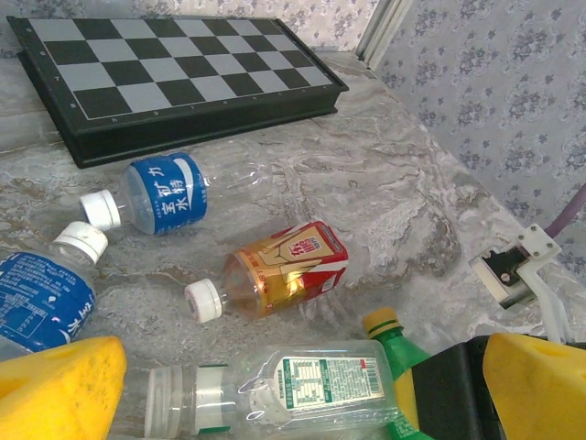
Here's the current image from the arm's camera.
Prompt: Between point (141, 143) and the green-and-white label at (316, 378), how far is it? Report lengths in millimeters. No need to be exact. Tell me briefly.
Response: Going straight from the green-and-white label at (316, 378) to point (141, 143) covers 277 millimetres.

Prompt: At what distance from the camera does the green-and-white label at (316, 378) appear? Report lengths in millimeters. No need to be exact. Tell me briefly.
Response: The z-distance from the camera to the green-and-white label at (316, 378) is 230 millimetres.

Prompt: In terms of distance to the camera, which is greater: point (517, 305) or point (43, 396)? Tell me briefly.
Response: Comparing point (517, 305) with point (43, 396), the object at greater depth is point (517, 305).

